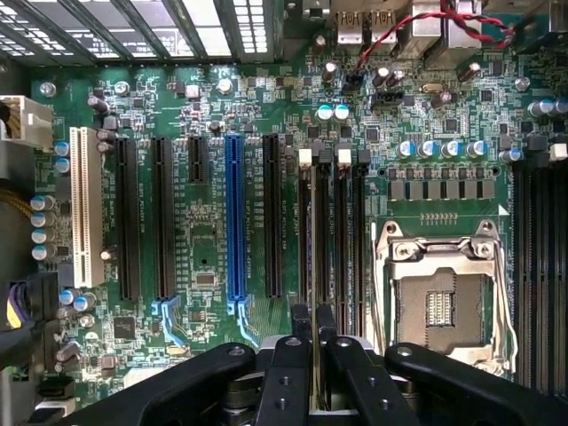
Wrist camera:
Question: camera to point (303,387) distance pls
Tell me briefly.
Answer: The depth of point (303,387) is 83 millimeters.

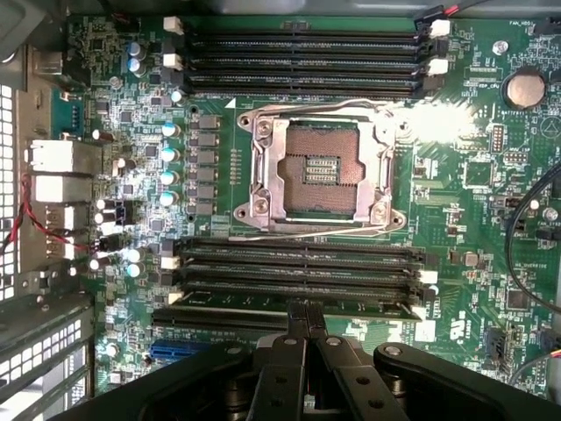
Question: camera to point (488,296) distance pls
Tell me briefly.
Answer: The depth of point (488,296) is 204 millimeters.

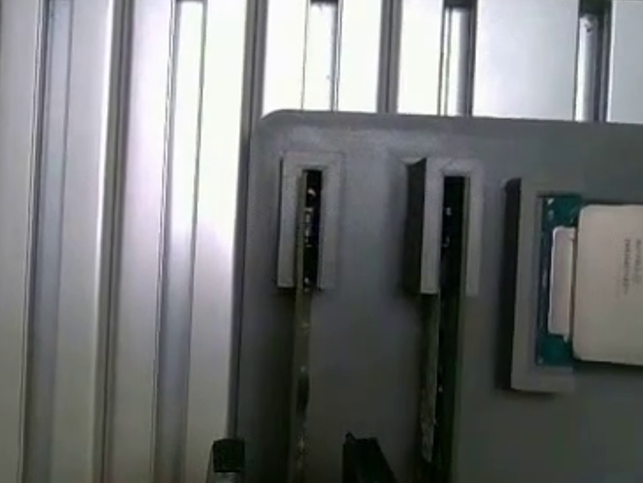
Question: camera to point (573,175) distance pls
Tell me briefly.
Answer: The depth of point (573,175) is 205 millimeters.

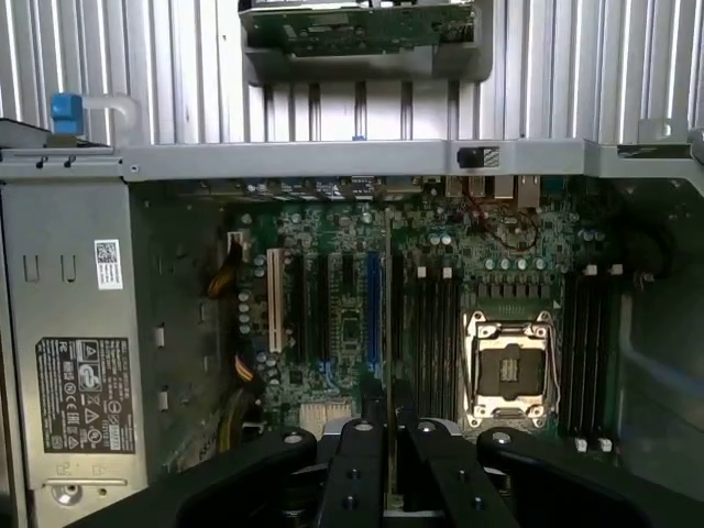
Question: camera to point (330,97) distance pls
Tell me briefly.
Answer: The depth of point (330,97) is 367 millimeters.

